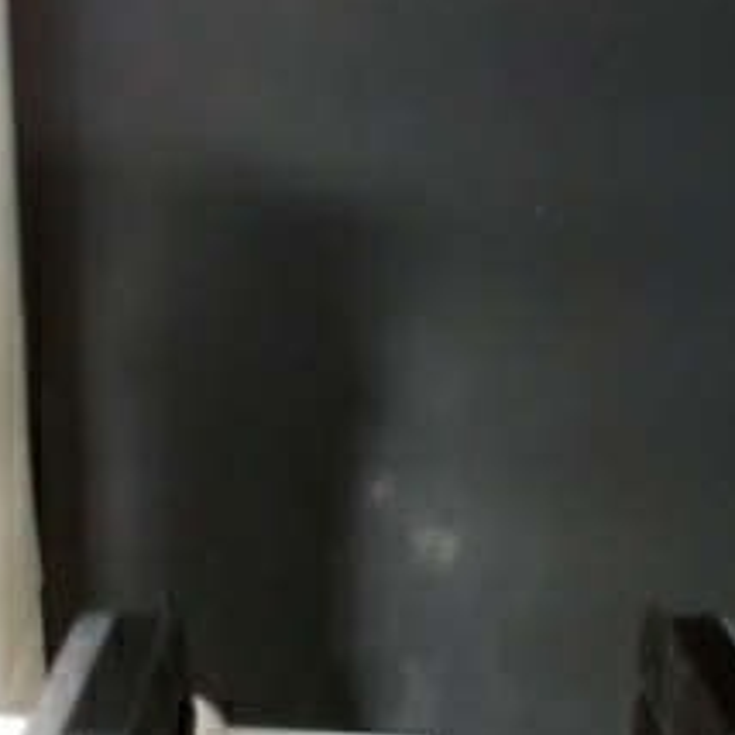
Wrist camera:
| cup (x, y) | No cup in view. |
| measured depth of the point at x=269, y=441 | 7 inches. |
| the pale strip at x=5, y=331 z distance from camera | 5 inches. |
